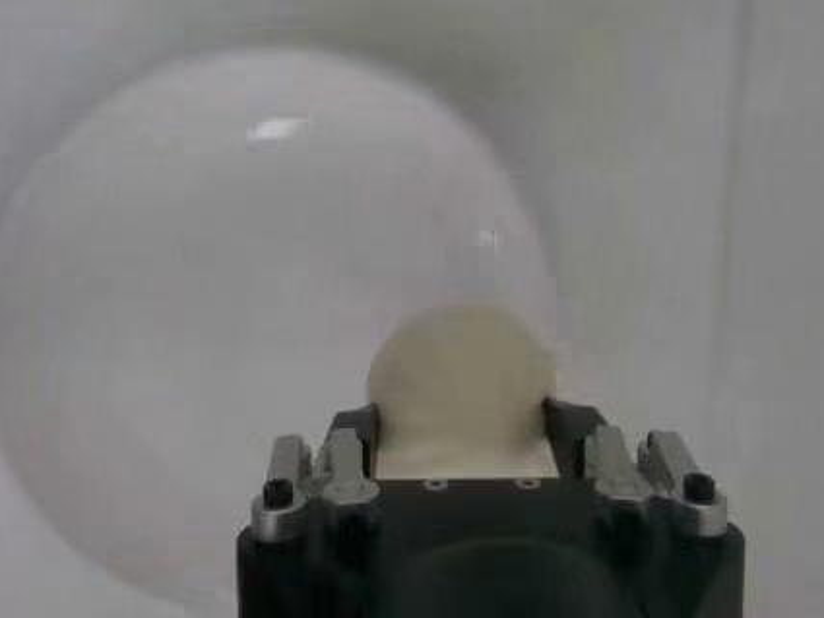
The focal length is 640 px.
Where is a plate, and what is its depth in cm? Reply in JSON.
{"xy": [202, 314], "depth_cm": 35.8}
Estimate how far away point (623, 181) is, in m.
0.457
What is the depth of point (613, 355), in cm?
45.9
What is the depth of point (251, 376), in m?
0.369
